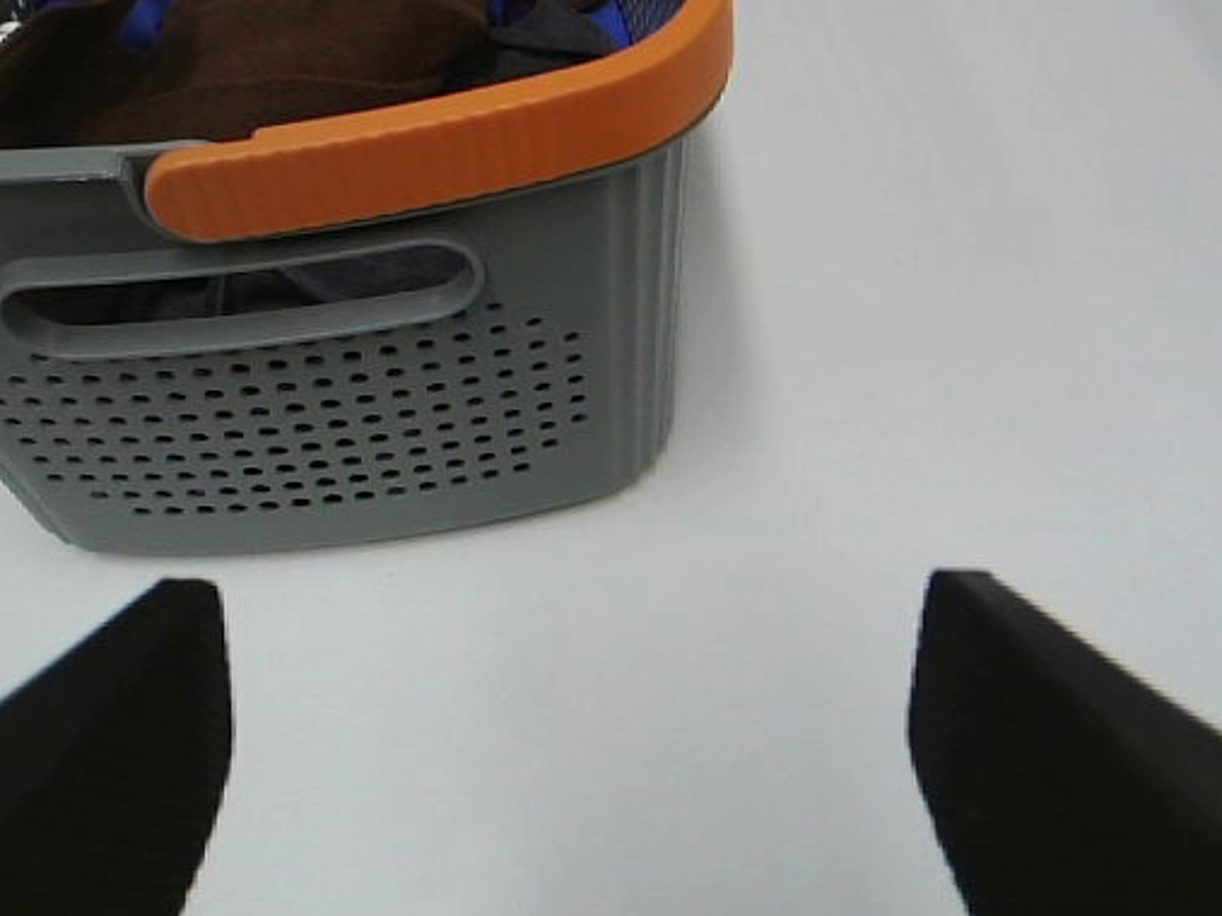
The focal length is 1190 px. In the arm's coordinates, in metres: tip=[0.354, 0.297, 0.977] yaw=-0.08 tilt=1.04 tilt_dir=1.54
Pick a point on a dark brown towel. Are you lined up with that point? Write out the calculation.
Dark brown towel: pixel (283, 1)
Where the gripper would land if lowered vertically: below the picture
Error right in the picture ≈ -0.105 m
Error up in the picture ≈ 0.300 m
Picture right, in the arm's axes = (cos(yaw), sin(yaw)) = (cos(-0.08), sin(-0.08)) = (0.997, -0.080)
Picture up, in the arm's axes = (-sin(yaw), cos(yaw)) = (0.080, 0.997)
Move = error right * picture right + error up * picture up = -0.105 * (0.997, -0.080) + 0.300 * (0.080, 0.997) = (-0.081, 0.307) m
Target = tip + move = (0.354, 0.297) + (-0.081, 0.307) = (0.273, 0.604) m
Distance to move = sqrt((-0.081)^2 + 0.307^2) = 0.318 m
Lined up (within 0.02 m)? 0.318 >= 0.02, so no
